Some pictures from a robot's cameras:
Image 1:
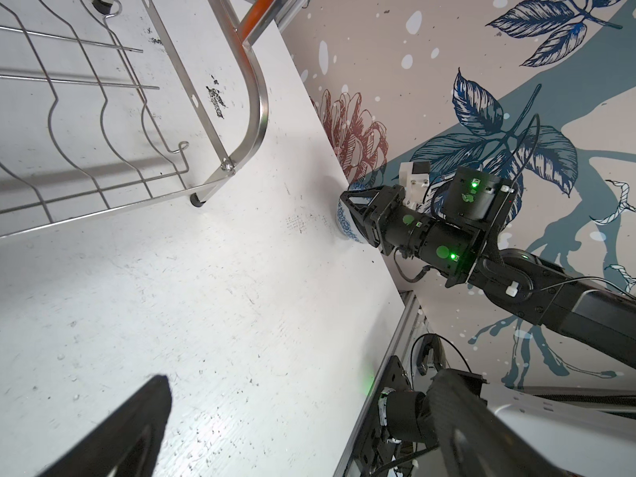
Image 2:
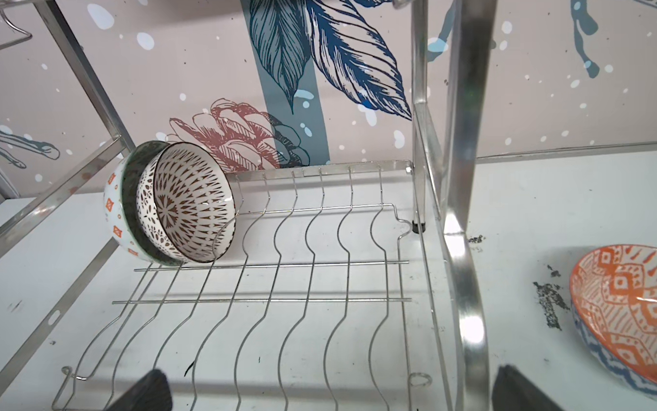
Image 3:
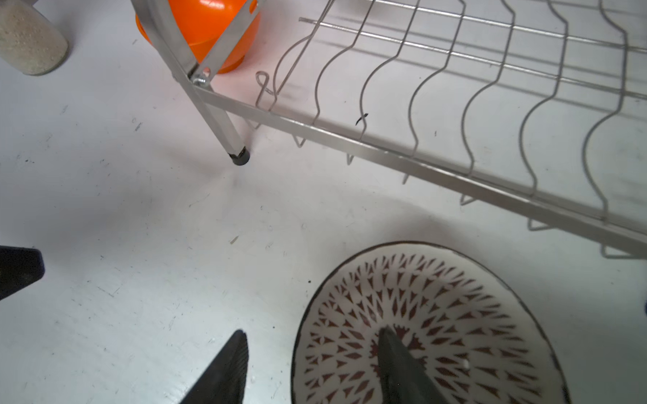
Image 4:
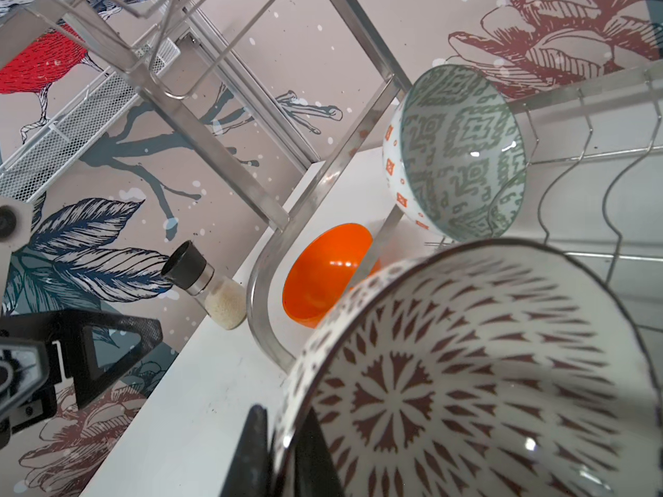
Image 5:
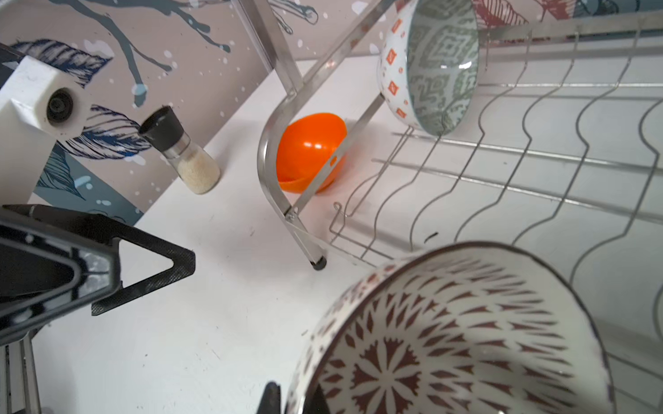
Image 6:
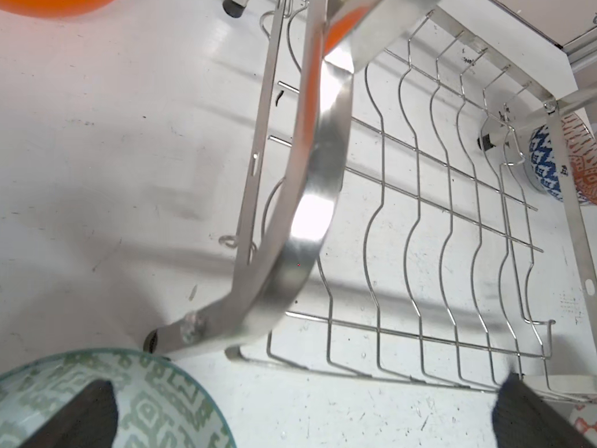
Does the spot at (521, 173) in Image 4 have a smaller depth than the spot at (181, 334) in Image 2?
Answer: Yep.
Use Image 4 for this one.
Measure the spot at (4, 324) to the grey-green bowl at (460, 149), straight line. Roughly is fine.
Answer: 34 cm.
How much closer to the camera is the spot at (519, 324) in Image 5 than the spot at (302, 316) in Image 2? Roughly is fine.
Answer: 20 cm.
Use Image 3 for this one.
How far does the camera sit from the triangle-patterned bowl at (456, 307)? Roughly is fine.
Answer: 14 cm.
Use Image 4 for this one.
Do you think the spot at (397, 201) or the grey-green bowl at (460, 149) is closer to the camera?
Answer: The spot at (397, 201).
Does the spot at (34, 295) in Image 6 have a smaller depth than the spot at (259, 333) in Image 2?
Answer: Yep.
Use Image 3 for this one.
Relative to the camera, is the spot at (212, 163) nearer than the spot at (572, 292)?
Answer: Nope.
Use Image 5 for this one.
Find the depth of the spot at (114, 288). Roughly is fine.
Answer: 10 cm.
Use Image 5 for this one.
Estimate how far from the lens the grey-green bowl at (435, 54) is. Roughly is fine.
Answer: 33 cm.
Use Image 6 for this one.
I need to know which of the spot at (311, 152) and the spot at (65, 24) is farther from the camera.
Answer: The spot at (65, 24).
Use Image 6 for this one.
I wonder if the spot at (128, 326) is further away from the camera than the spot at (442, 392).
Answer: Nope.
